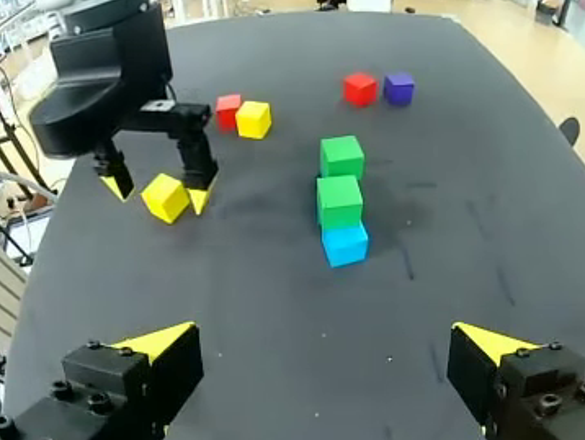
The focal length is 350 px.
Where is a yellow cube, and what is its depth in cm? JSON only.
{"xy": [165, 195], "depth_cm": 28.5}
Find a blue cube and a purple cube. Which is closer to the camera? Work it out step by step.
Blue cube: pixel (347, 242), depth ~ 26.4 cm
Purple cube: pixel (397, 84), depth ~ 42.0 cm
Depths: 26.4 < 42.0
Closer: blue cube
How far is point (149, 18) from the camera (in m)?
0.18
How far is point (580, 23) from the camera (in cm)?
296.3
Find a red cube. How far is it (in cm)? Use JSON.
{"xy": [361, 87], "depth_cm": 41.0}
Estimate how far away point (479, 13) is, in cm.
304.3
